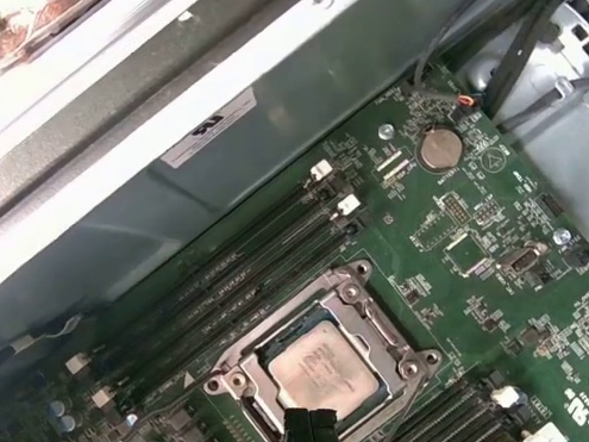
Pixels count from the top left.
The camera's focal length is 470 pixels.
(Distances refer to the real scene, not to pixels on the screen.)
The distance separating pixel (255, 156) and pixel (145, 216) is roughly 52 mm.
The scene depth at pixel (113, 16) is 274 mm.
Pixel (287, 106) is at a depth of 161 mm.
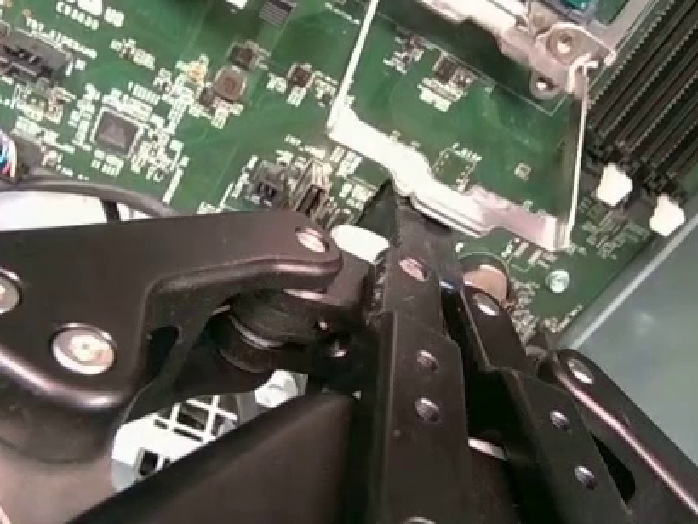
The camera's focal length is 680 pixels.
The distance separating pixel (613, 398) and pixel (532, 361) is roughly 15 mm.
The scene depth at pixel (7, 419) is 65 mm.
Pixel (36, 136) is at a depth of 199 mm.
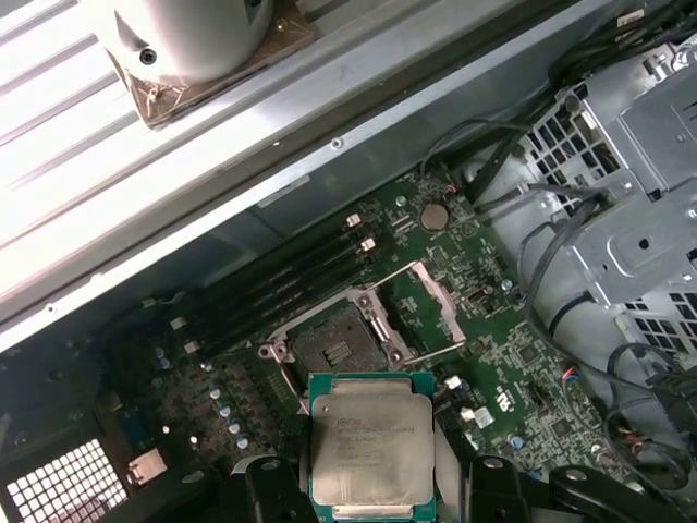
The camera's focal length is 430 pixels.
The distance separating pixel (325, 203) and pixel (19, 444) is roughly 215 mm.
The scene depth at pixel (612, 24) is 248 mm.
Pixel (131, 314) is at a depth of 281 mm.
